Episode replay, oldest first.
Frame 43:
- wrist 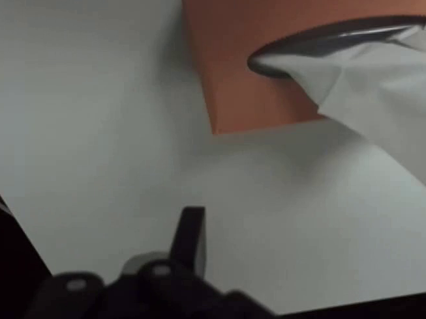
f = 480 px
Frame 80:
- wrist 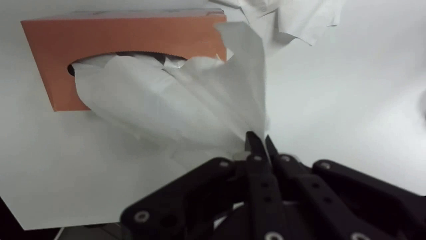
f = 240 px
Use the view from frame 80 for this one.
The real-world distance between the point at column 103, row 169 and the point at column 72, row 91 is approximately 270 millimetres.
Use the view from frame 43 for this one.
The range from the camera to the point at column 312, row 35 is 342 millimetres.
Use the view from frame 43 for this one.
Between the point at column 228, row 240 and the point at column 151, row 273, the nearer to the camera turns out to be the point at column 151, row 273.
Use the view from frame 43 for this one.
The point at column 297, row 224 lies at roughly 599 millimetres from the camera.
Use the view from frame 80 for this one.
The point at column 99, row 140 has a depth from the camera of 503 millimetres.
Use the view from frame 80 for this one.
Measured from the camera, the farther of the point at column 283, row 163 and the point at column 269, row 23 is the point at column 269, row 23.
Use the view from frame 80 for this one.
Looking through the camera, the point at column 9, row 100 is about 457 millimetres away.
